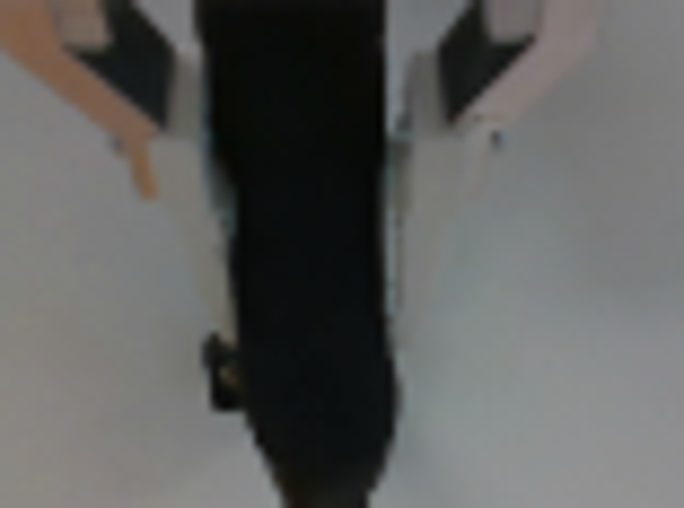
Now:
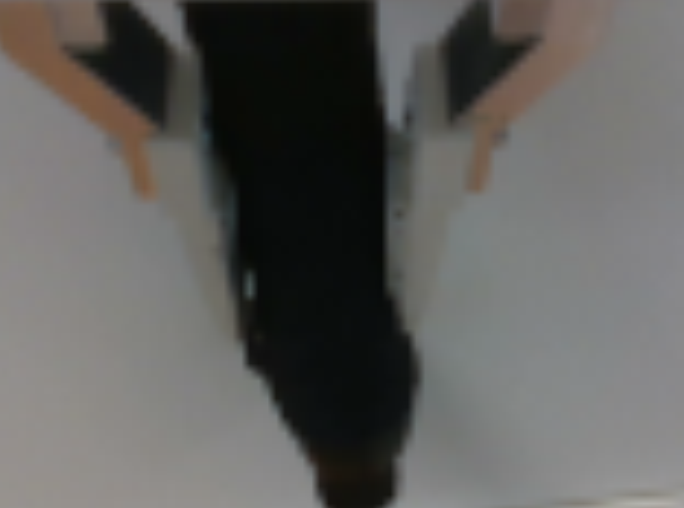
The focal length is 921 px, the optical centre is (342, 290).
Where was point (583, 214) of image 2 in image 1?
[152, 303]
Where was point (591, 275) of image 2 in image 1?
[172, 367]
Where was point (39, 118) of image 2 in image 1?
out of view
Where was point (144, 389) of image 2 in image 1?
out of view
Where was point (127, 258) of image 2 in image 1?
out of view
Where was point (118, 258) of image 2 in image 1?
out of view
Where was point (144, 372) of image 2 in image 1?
out of view
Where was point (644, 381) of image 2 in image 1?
[247, 480]
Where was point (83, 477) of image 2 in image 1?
out of view
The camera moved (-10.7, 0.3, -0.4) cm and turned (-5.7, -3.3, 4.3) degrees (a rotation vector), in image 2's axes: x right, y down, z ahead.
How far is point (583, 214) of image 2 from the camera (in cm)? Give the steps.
In image 1: (152, 303)
Lens distortion: small
Without the rotation = (152, 303) rotated by (5.7, 3.3, -4.3) degrees = (204, 224)
Parallax in x = 204 - 583 = -379 px
Pixels from centre = 204 - 342 = -138 px
Depth = (focal length × move right - pixels from centre × move ahead) / parallax = (921 × (-10.7) - (-138) × (-0.4)) / (-379) = (-9854.7 - 55.2) / (-379) = -9909.9 / (-379) = 26.1 cm
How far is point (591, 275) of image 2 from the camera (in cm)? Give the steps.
In image 1: (172, 367)
Lens distortion: small
Without the rotation = (172, 367) rotated by (5.7, 3.3, -4.3) degrees = (230, 285)
Parallax in x = 230 - 591 = -361 px
Pixels from centre = 230 - 342 = -112 px
Depth = (focal length × move right - pixels from centre × move ahead) / parallax = (921 × (-10.7) - (-112) × (-0.4)) / (-361) = (-9854.7 - 44.8) / (-361) = -9899.5 / (-361) = 27.4 cm
